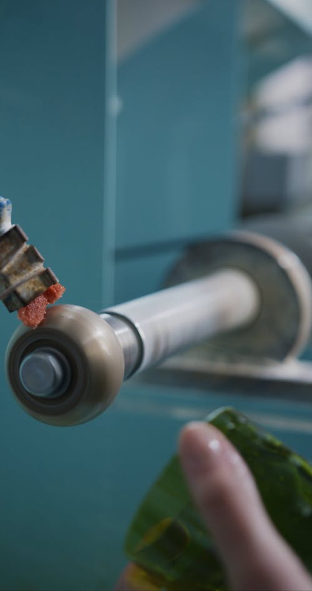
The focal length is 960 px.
### I'm curious how wide the white cylindrical shaft is.
5.4 centimetres

### Do you know how wide the metal polishing wheel seen at 65,366 is?
7.2 centimetres

